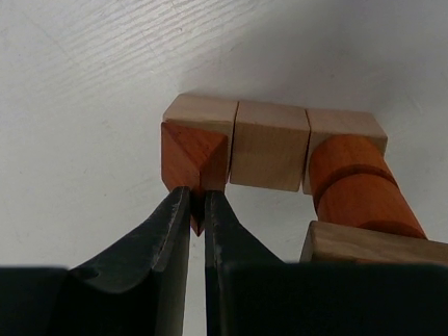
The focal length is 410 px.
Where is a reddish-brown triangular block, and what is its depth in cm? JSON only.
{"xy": [193, 154], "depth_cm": 14.8}
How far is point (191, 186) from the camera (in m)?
0.147
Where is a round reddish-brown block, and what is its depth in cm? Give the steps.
Location: (339, 157)
Edges: (310, 176), (382, 155)
Size in the image = √((382 - 310)² + (176 - 155)²) = 75 px
Actual size ≈ 2.7 cm
Depth = focal length · actual size / size in the image = 410 · 2.7 / 75 = 14.8 cm
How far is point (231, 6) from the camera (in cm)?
17.4
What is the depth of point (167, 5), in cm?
17.7
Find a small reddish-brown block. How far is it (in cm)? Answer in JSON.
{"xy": [270, 144], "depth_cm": 16.6}
